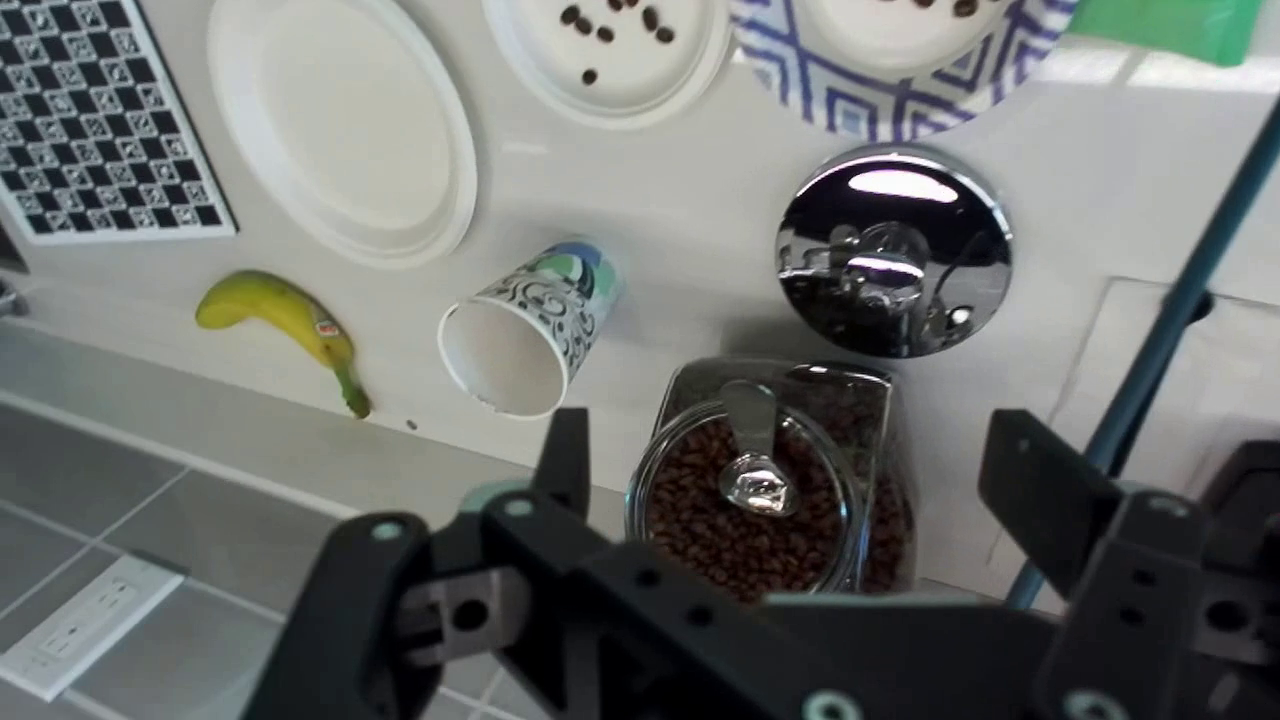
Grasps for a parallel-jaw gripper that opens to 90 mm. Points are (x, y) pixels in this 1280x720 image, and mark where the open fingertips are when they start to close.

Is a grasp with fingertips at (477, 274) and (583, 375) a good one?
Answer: Yes

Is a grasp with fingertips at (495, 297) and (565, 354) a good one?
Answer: No

